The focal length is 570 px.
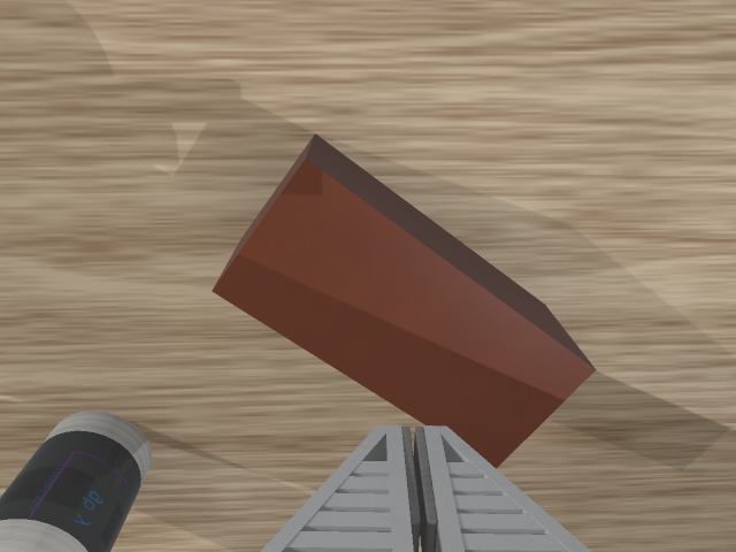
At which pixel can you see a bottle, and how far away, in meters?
[76, 487], 0.221 meters

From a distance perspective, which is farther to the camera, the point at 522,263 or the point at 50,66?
the point at 522,263

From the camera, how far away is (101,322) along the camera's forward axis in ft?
0.808

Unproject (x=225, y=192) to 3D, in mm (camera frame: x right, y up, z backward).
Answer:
(-57, 33, -227)

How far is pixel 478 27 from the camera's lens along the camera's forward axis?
0.208 metres

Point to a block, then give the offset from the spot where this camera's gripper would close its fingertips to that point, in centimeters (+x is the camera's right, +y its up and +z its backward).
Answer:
[401, 306], offset (0.3, 2.3, -7.9)

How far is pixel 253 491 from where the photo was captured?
0.928 feet

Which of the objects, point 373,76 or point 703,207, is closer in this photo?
point 373,76

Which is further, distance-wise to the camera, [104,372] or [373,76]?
[104,372]

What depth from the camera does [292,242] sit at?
178 mm

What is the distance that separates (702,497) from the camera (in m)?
0.294

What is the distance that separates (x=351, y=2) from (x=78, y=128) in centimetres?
11.3

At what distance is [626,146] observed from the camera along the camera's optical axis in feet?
0.741

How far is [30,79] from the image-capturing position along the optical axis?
209 mm

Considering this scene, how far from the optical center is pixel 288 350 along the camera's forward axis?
0.834ft

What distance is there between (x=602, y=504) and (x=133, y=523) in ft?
0.786

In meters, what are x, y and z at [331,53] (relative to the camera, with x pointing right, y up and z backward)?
(-0.013, 0.082, -0.209)

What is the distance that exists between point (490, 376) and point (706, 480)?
0.173 m

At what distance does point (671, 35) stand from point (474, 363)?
14.3 cm
